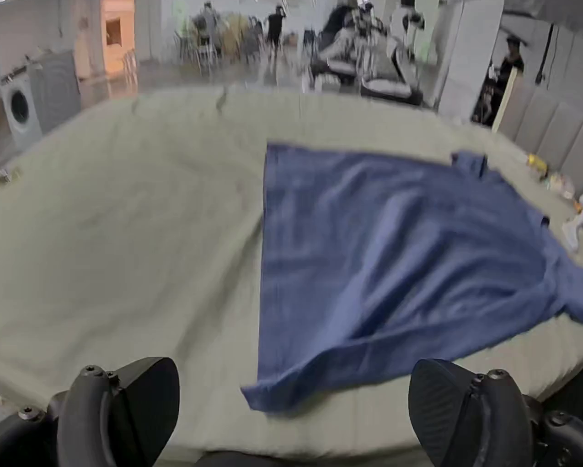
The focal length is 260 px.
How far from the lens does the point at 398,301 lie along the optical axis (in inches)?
9.63

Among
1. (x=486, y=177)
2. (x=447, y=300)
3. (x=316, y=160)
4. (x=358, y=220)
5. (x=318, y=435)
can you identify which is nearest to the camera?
(x=318, y=435)

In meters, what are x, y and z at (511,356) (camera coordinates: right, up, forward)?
(0.241, -0.133, 0.196)

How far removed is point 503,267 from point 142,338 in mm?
462

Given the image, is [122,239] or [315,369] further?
[122,239]

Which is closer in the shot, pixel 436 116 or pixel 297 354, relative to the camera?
pixel 297 354

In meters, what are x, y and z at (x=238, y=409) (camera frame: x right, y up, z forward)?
(-0.041, -0.134, 0.167)

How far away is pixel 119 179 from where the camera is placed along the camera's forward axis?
1.275 feet

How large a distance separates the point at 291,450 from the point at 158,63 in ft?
24.16

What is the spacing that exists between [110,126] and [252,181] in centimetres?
54.2

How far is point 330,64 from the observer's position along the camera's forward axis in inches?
132.53

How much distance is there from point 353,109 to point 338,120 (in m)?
0.18

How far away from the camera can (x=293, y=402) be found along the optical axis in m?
0.17

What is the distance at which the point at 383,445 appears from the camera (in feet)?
0.49

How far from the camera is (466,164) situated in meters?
0.53

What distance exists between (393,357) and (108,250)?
337mm

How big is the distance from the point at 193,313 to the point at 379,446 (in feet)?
0.65

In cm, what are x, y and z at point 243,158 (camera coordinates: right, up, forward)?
(-8.6, 13.6, 45.6)

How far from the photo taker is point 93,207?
330 mm

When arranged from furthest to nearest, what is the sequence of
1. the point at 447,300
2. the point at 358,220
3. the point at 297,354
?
the point at 358,220, the point at 447,300, the point at 297,354

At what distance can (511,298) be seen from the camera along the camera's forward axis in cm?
24.7

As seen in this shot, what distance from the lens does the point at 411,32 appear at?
6.675ft

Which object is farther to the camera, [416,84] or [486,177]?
[416,84]
